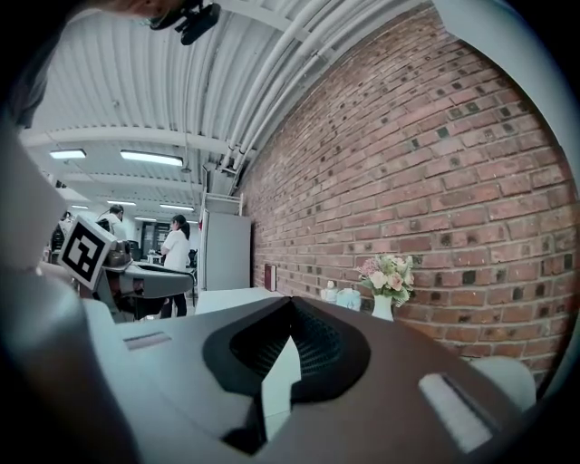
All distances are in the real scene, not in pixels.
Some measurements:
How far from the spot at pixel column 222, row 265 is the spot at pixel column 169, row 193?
about 12.0 feet
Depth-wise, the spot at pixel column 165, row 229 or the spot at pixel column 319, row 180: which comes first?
the spot at pixel column 319, row 180
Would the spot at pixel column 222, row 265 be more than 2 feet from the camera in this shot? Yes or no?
yes
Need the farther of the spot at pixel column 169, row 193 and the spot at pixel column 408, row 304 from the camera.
the spot at pixel column 169, row 193
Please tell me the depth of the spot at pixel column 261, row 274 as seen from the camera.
about 4.6 feet
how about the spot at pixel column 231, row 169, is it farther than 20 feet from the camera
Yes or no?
no
